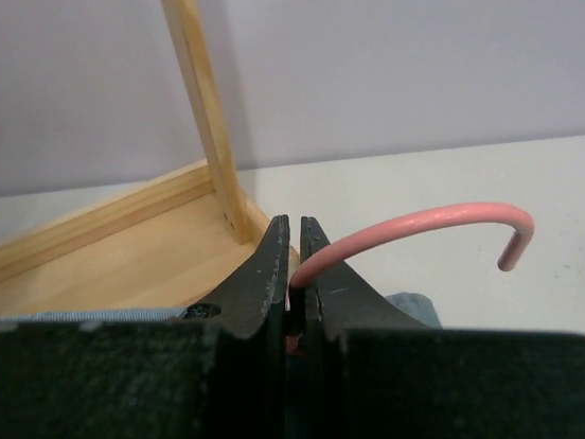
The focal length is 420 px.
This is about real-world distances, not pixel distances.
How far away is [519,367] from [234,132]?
0.547m

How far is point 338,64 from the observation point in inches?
20.64

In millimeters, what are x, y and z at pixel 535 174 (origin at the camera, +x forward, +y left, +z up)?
(593, -351, 65)

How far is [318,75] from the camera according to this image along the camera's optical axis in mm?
529

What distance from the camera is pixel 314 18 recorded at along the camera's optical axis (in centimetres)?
49.7

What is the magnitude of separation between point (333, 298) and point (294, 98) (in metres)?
0.488

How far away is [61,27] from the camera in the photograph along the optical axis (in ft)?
1.594

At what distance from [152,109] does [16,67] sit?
16.3 cm

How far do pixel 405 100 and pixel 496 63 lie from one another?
124 mm

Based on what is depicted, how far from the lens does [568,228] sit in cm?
52.7

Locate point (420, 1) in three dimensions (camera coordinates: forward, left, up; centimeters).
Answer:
(49.5, -15.2, 25.9)

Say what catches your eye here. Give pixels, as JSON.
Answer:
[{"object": "hook", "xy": [428, 223]}]

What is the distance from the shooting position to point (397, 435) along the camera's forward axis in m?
0.036

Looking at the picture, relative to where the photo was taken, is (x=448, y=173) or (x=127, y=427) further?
(x=448, y=173)

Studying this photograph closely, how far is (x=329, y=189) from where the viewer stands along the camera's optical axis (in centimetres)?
59.8

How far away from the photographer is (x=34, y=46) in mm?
494

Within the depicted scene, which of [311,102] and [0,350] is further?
[311,102]

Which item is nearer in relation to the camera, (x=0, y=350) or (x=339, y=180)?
(x=0, y=350)
